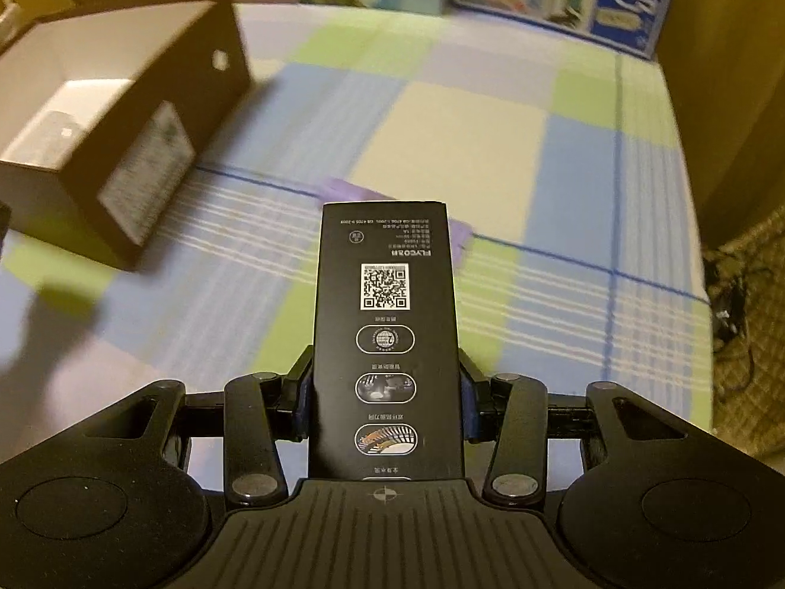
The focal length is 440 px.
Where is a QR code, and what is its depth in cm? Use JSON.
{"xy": [383, 289], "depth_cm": 12.4}
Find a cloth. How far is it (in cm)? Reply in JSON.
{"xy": [545, 139], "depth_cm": 38.6}
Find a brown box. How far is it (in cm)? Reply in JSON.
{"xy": [80, 72], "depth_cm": 47.0}
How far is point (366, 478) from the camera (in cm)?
9.8
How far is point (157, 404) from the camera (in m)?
0.077
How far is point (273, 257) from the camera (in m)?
0.321
